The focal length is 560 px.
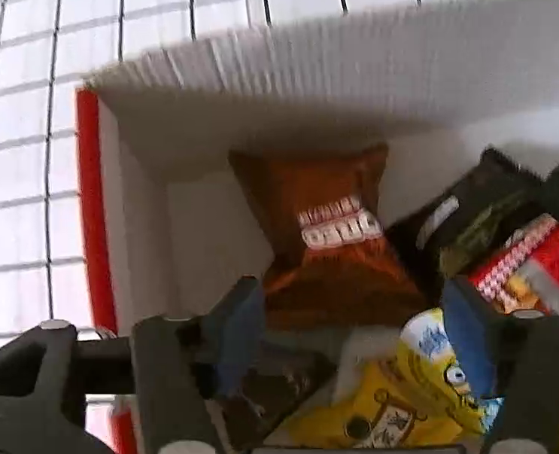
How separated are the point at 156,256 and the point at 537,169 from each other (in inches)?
8.04

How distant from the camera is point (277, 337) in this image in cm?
25.2

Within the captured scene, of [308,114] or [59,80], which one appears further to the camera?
[59,80]

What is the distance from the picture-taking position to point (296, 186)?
25.0cm

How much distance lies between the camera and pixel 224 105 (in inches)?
9.36

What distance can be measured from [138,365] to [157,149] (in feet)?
0.60

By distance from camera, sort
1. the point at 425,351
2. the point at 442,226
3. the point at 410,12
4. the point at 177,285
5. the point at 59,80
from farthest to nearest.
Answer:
the point at 59,80
the point at 177,285
the point at 442,226
the point at 425,351
the point at 410,12

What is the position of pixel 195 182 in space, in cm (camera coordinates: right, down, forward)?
(-4.5, -2.3, 29.9)

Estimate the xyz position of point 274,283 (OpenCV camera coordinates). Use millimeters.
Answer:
(-2, 24, 236)

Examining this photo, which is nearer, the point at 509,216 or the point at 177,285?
the point at 509,216

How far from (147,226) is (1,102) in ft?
0.55

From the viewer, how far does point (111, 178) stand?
0.21 metres

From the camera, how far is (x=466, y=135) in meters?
0.29

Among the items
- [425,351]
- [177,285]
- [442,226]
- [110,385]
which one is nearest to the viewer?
[110,385]

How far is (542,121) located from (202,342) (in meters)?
0.26

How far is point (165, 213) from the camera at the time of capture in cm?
29.2

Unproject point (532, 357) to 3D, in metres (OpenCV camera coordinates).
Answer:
(0.039, 0.022, 0.082)

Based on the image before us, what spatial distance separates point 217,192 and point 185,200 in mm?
18

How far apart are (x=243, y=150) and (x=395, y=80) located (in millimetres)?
83

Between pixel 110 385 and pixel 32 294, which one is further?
pixel 32 294

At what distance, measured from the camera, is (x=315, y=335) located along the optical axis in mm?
257

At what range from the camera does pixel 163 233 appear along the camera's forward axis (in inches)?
10.82

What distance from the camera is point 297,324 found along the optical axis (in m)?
0.24
